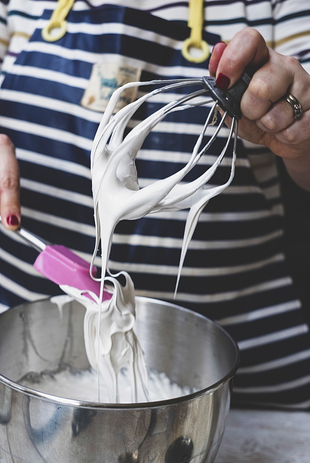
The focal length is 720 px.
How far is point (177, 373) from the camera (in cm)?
66.3
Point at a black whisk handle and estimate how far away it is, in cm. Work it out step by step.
Position in the image: (230, 94)
Endpoints: (214, 100), (254, 71)
Size in the image = √((254 − 214)² + (100 − 71)²) = 49 px
Real size ≈ 3.6 cm
Distance from the camera = focal length × real size / size in the image = 720 × 3.6 / 49 = 52.9 cm
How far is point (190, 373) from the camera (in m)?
0.65
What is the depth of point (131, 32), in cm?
71.5
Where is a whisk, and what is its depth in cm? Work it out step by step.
Position in the image: (171, 187)
Endpoints: (94, 255), (247, 70)
Size in the image = √((247 − 94)² + (255 − 70)²) = 240 px
Real size ≈ 18.0 cm
Distance from the camera = focal length × real size / size in the image = 720 × 18.0 / 240 = 54.0 cm
